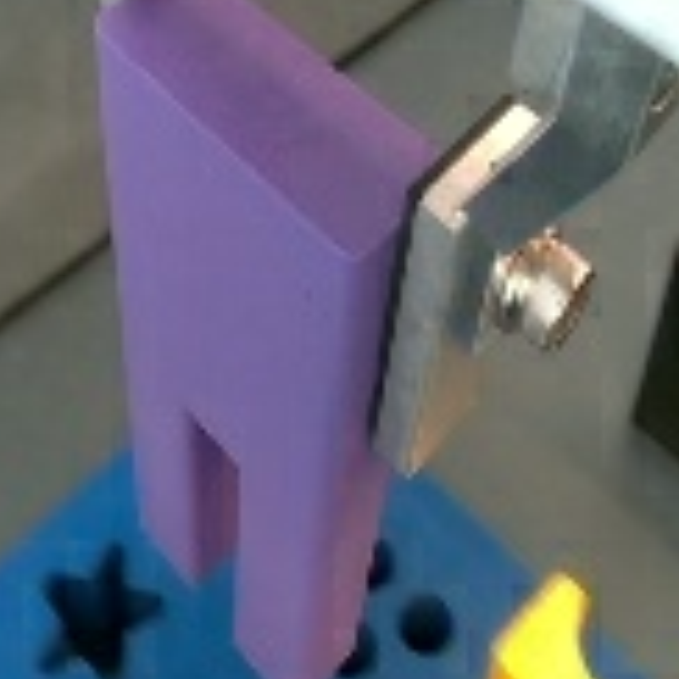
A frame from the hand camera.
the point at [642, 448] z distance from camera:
39.7 centimetres.
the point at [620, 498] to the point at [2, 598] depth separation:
8.8 centimetres.
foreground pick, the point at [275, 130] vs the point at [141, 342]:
The point at [275, 130].
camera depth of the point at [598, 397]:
41.3 centimetres.
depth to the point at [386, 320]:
12.9 centimetres.
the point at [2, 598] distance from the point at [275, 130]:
21.8 centimetres.
